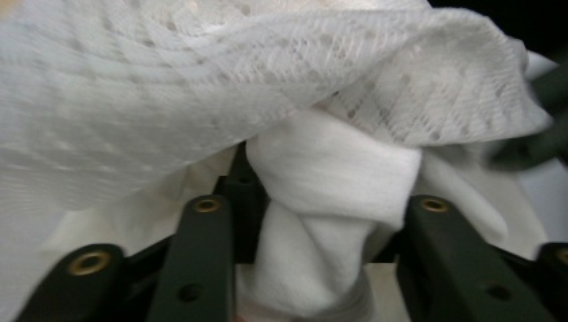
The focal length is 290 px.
Distance of the point at (415,95) from the lens? Roughly is fine. Say it as you would aloud.
Answer: Seventy-three millimetres.
What's the depth to the cloth at (335,201)? Roughly is fine. Say it as you would aloud.
Answer: Seventy-three millimetres.
How far does the camera sit from the point at (436,63)? Roughly is fine. Say it as you would aloud.
Answer: Seventy-one millimetres.
How far is the point at (275,218) from where the picture was taken? Roughly is fine. Say it as you would aloud.
Answer: Eighty-two millimetres.
the camera and the point at (395,120) more than 100 millimetres apart?
Answer: No.
